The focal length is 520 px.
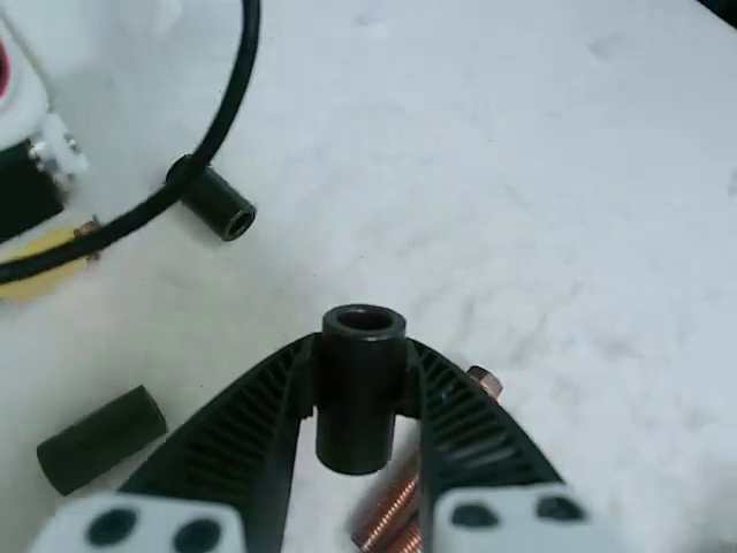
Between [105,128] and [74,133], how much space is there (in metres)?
0.013

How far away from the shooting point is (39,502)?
0.169 meters

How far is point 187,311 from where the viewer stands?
0.202 m

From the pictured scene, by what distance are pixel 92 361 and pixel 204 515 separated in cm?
14.1

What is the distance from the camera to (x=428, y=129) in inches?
10.26

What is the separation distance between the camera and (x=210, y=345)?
19.8cm

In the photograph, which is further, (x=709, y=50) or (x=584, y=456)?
(x=709, y=50)

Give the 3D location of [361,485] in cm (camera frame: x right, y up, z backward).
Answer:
(-0.6, -7.4, -18.6)

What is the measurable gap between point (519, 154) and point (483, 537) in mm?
224

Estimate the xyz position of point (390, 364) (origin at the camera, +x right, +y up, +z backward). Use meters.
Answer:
(0.003, -0.021, -0.123)

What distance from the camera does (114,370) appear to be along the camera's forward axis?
0.189 meters

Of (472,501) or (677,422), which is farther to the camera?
(677,422)

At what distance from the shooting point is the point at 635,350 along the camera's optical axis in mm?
227

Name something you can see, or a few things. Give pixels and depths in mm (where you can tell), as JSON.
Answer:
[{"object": "black cable", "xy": [220, 128]}, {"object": "upright black sleeve", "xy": [359, 386], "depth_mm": 124}]

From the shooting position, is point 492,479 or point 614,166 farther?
point 614,166

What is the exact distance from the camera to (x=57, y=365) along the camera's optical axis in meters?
0.187

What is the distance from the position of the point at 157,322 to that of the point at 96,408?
0.036 meters

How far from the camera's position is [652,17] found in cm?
34.5
